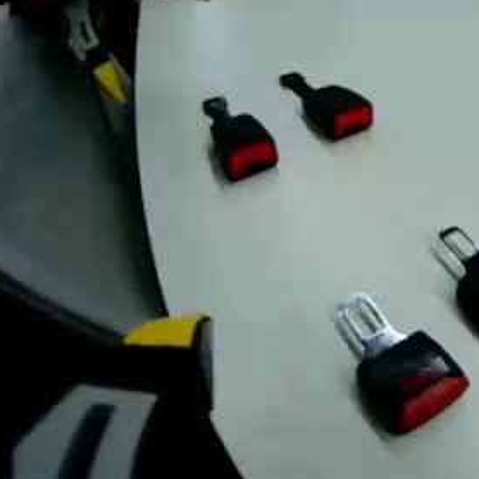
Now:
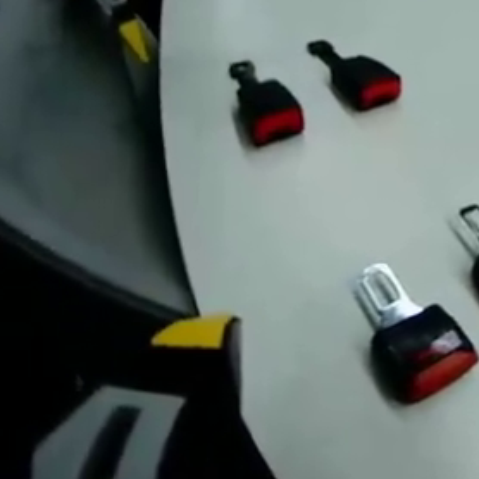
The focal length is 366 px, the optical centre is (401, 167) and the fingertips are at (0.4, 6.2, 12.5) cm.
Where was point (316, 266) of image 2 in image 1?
[297, 294]
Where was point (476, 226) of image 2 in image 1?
[457, 248]
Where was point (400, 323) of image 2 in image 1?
[385, 352]
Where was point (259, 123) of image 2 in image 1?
[233, 157]
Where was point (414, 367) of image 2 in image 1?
[402, 396]
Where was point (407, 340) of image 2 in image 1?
[393, 369]
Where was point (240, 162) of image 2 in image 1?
[216, 198]
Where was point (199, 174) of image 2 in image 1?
[174, 210]
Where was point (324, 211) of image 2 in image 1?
[302, 241]
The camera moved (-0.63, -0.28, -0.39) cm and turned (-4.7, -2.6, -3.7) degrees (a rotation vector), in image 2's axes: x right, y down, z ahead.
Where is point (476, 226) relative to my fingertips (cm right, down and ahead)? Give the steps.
Same point in image 1: (457, 248)
Lens distortion: small
With the camera's turn undone = (457, 248) rotated by (4.7, 2.6, 3.7) degrees = (469, 221)
Shift in x = 469 - 476 = -7 px, too small to triangulate
Depth ~ 26.2 cm
Right of the camera ~ 5.5 cm
Down from the camera ~ 4.4 cm
Offset = (right, down, depth) - fingertips = (5.5, 4.4, 26.2) - (0.4, 6.2, 12.5) = (5.1, -1.8, 13.7) cm
Between the fingers? no
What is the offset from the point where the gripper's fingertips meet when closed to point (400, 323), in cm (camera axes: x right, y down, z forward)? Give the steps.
Same point in image 1: (385, 352)
Lens distortion: too large to triangulate
Depth ~ 19.4 cm
Right of the camera ~ -0.1 cm
Down from the camera ~ 8.8 cm
Offset = (right, down, depth) - fingertips = (-0.1, 8.8, 19.4) - (0.4, 6.2, 12.5) = (-0.5, 2.6, 6.9) cm
Between the fingers? no
